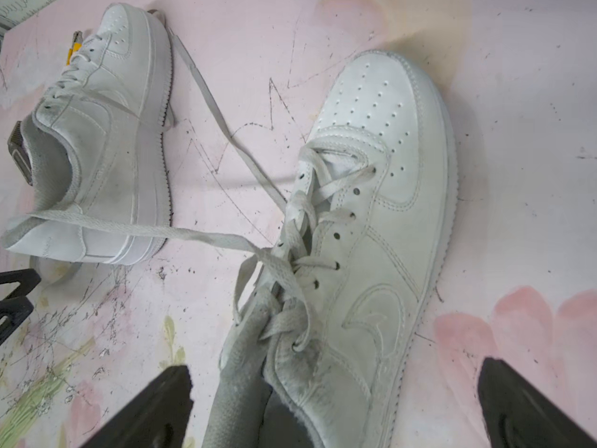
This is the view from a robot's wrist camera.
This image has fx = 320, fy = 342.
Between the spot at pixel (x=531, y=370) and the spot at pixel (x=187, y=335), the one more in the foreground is the spot at pixel (x=531, y=370).
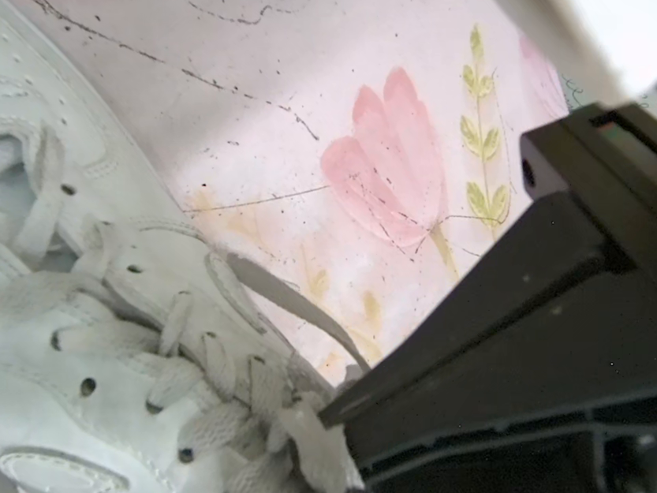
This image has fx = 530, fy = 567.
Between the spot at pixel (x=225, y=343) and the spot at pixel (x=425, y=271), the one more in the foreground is the spot at pixel (x=225, y=343).
